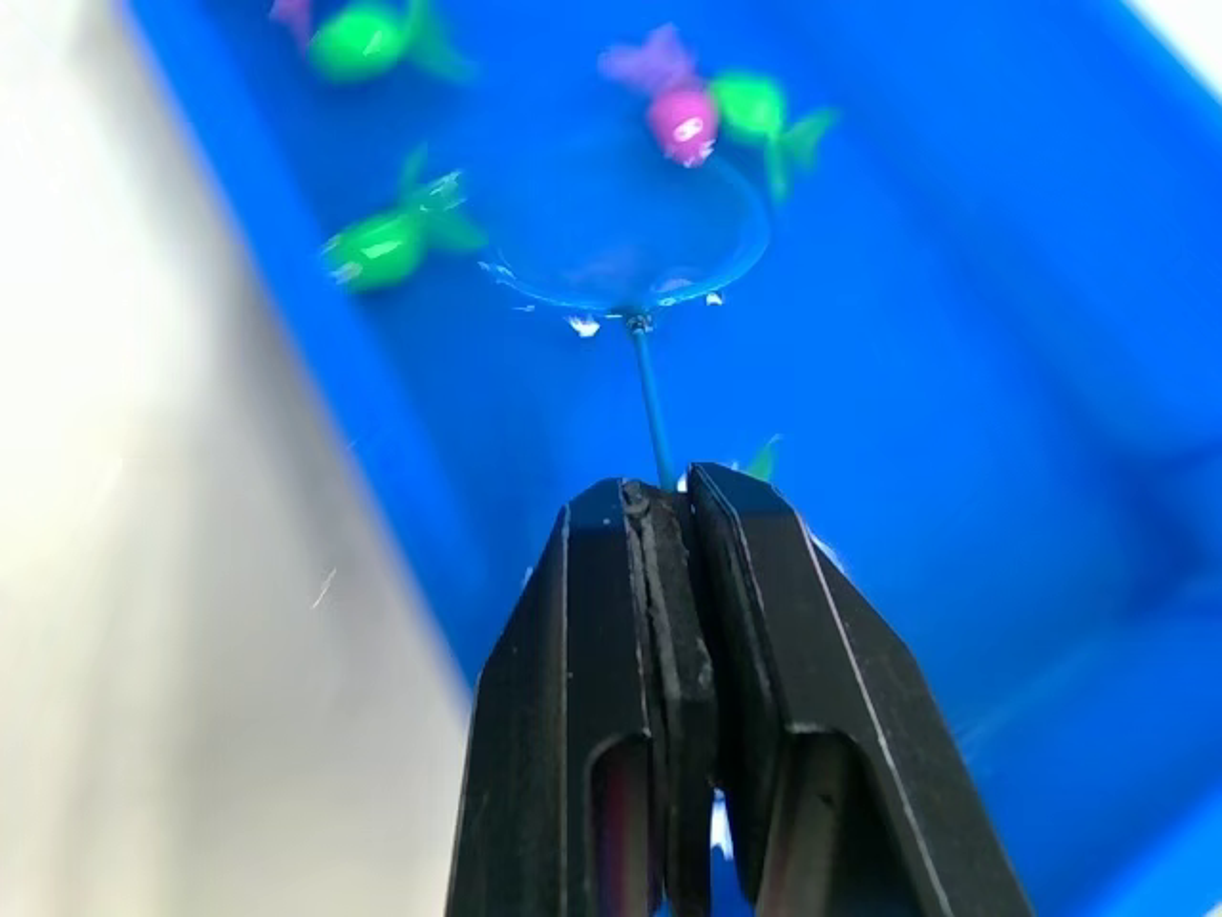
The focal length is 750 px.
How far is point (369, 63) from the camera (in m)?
0.180
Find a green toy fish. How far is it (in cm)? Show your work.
Position in the image: (363, 42)
Endpoints: (310, 41), (449, 41)
Size in the image = 449 - 310 = 139 px
True size ~ 3.4 cm
Distance = focal length * true size / size in the image = 750 * 3.4 / 139 = 18.3 cm
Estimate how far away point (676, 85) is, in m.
0.196
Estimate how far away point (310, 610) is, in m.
0.165
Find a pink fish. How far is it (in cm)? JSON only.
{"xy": [659, 67], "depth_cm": 20.0}
